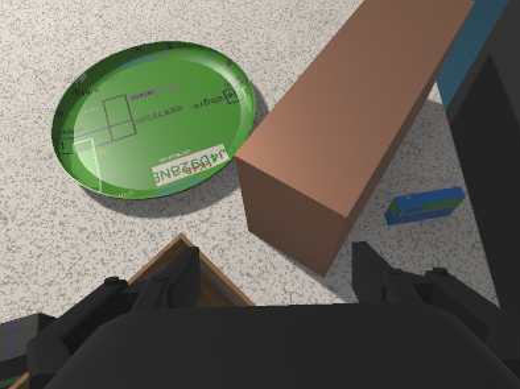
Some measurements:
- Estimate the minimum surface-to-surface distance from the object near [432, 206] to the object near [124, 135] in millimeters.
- 129 millimeters
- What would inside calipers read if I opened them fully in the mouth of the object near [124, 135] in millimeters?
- 181 millimeters
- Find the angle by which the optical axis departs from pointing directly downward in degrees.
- 27°
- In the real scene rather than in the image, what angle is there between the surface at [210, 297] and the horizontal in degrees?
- 0°
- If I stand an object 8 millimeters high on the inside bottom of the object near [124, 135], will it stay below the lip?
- Yes
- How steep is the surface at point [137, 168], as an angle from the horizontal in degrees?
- 0°
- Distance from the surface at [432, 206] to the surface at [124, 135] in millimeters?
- 267 millimeters
